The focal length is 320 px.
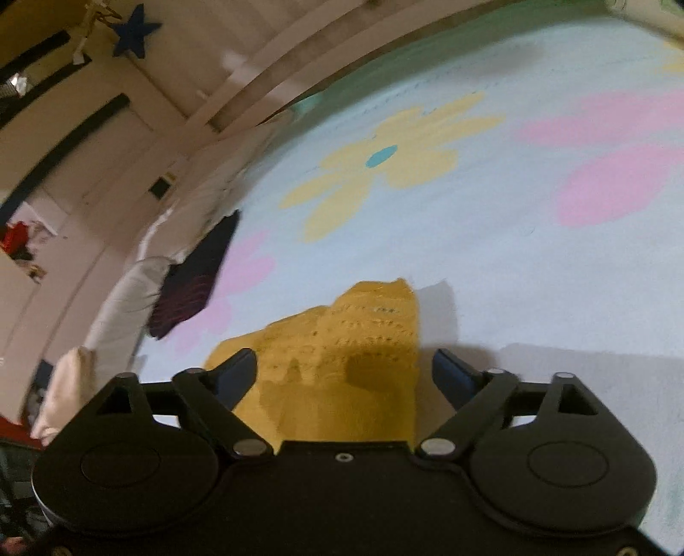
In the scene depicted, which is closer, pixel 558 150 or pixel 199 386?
pixel 199 386

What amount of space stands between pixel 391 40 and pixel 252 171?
1.774ft

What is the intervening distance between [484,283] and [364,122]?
43.6 cm

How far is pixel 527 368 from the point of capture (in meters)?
0.146

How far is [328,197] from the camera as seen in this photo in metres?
0.416

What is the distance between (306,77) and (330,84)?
0.079m

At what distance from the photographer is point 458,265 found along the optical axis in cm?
21.9

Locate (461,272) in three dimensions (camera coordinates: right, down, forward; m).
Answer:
(0.079, -0.008, 0.213)

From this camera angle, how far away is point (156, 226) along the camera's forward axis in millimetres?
803

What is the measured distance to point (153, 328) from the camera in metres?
0.514

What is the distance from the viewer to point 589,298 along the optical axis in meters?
0.141

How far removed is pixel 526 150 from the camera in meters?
0.239

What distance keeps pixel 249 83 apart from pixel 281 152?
404mm

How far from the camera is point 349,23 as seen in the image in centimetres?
69.9

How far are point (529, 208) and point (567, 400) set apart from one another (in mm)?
172

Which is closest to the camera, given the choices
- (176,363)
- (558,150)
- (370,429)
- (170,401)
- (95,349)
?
(170,401)

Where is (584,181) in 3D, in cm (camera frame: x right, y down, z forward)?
(17.6, -7.6, 18.1)

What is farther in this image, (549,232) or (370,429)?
(549,232)

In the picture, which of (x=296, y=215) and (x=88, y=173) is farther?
(x=88, y=173)

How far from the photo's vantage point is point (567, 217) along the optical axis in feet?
0.584

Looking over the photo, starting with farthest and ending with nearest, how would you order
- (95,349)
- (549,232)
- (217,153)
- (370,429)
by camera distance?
(217,153) → (95,349) → (549,232) → (370,429)

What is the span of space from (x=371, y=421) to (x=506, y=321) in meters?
0.097

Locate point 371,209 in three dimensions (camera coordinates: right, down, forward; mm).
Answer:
(25, -79, 336)
